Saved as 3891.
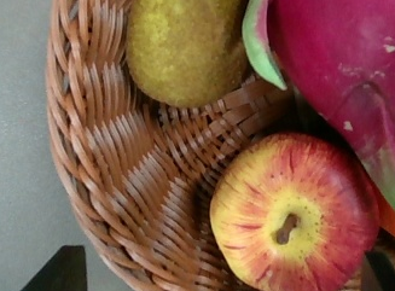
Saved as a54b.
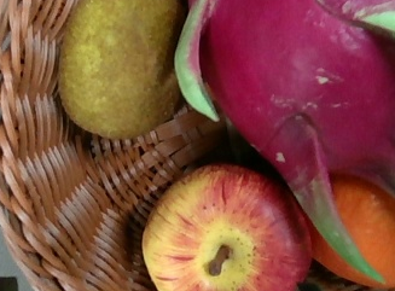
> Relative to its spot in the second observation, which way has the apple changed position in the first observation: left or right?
Right
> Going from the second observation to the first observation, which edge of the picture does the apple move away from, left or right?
Left
